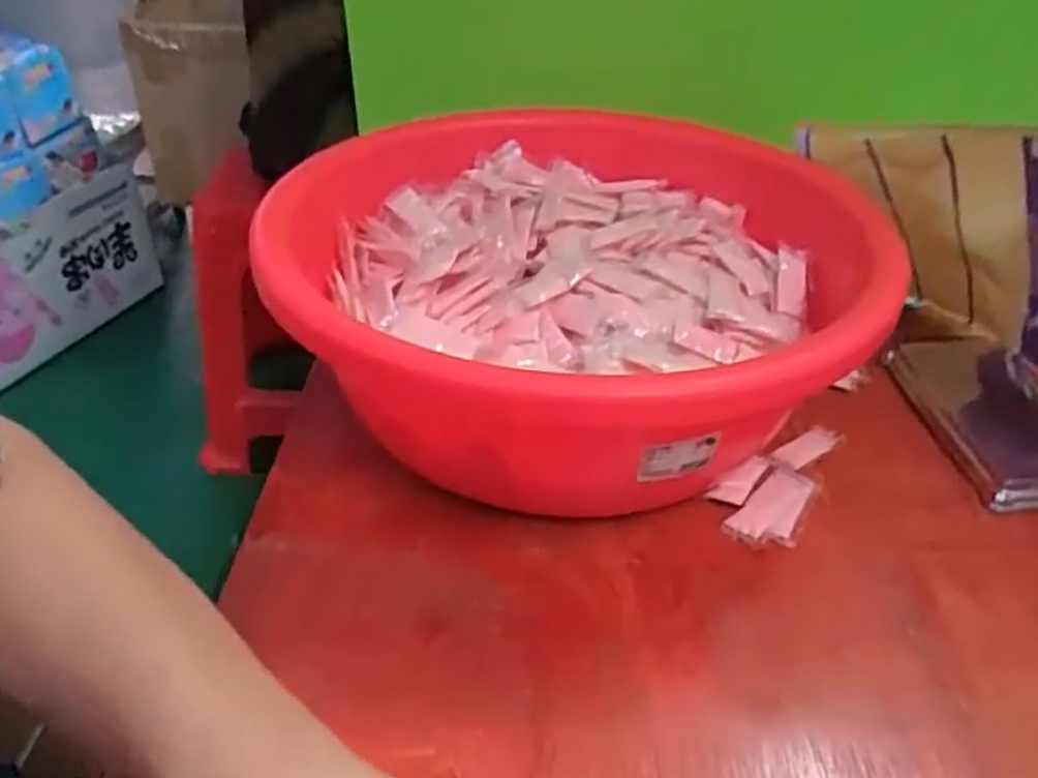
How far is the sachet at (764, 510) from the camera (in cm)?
41.1
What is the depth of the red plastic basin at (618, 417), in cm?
45.1
